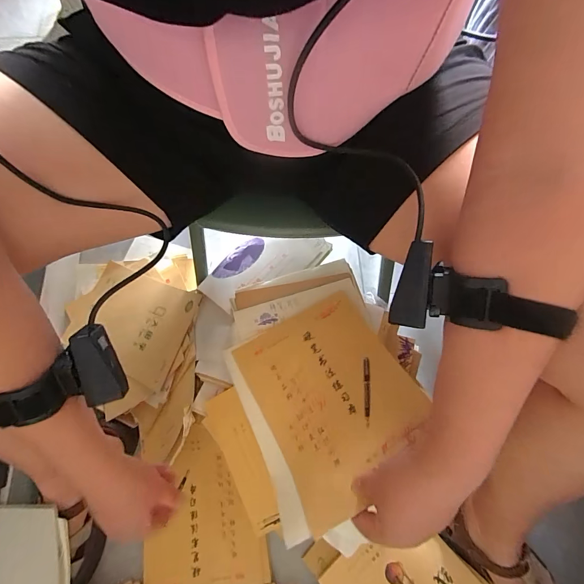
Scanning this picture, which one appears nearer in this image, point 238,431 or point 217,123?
point 217,123

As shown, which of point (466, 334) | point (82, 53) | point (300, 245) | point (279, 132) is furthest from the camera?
point (300, 245)

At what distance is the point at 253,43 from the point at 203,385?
0.427m

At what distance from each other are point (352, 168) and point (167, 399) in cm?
46.0

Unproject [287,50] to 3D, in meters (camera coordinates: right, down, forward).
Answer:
(-0.003, -0.165, 0.236)

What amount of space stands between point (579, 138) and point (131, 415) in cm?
67.2

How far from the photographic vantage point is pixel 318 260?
565mm

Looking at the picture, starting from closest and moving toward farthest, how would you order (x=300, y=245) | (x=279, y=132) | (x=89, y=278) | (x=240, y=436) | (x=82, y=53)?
(x=279, y=132) < (x=82, y=53) < (x=240, y=436) < (x=300, y=245) < (x=89, y=278)

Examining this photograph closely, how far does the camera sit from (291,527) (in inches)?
14.54

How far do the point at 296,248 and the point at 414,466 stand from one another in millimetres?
388

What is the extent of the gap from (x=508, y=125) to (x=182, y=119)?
32.7cm

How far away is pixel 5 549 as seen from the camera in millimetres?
469

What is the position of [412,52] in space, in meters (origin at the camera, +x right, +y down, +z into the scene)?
(0.092, -0.182, 0.262)

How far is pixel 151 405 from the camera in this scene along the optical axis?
1.917 ft

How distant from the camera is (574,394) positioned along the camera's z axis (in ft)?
0.877

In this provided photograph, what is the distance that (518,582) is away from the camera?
18.89 inches

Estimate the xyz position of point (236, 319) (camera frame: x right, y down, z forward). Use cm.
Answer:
(-8.3, 4.1, 50.2)

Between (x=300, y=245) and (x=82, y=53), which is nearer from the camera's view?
(x=82, y=53)

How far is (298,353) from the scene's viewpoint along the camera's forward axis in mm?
480

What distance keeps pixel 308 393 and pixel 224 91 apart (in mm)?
358

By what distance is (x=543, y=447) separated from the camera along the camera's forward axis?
0.309 m

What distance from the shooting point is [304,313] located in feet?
1.658

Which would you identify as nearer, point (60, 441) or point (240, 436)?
point (60, 441)
